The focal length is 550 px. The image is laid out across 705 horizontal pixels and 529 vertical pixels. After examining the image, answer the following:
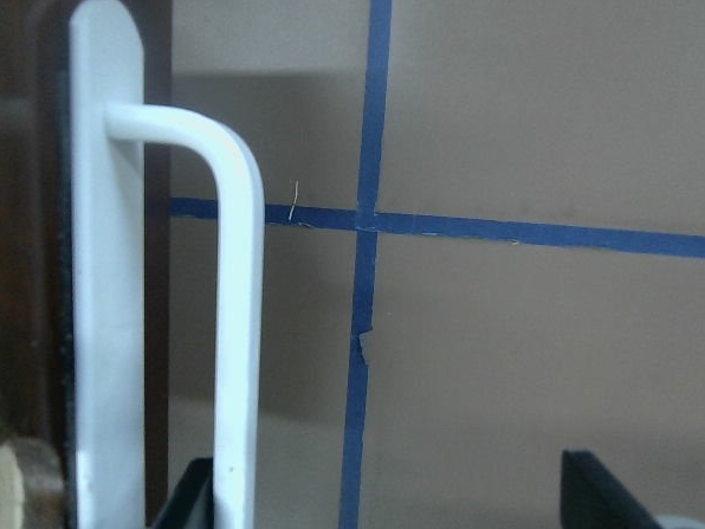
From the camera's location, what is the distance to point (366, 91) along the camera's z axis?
25.4 cm

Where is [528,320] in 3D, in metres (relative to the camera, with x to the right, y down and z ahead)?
(0.083, 0.026, 0.258)

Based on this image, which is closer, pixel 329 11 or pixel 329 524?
pixel 329 11

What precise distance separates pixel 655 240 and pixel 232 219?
0.202 metres

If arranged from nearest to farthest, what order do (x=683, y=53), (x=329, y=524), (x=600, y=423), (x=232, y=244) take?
(x=232, y=244), (x=683, y=53), (x=600, y=423), (x=329, y=524)

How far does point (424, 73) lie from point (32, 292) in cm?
18.9

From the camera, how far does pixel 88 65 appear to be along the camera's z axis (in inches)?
4.83

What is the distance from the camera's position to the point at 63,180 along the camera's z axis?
0.409 ft

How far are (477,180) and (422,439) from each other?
0.130 m

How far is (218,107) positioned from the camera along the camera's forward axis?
265mm

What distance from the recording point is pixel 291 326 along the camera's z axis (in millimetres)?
275

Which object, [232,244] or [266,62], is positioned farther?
[266,62]

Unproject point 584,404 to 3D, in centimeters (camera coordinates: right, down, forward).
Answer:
(11.0, 6.6, 25.9)

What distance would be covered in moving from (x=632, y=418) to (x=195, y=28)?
0.912ft

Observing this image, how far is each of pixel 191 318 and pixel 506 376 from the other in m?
0.161

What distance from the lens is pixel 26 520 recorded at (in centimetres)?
12.8

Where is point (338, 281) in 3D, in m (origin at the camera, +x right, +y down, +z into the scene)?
(-0.007, 0.008, 0.268)

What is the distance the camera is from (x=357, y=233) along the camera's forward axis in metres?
0.264

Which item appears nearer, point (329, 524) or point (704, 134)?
point (704, 134)

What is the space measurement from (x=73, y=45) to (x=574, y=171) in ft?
0.671

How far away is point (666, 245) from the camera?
0.245 metres

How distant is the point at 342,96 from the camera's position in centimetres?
25.6

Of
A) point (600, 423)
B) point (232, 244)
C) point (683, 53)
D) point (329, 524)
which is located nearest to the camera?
point (232, 244)
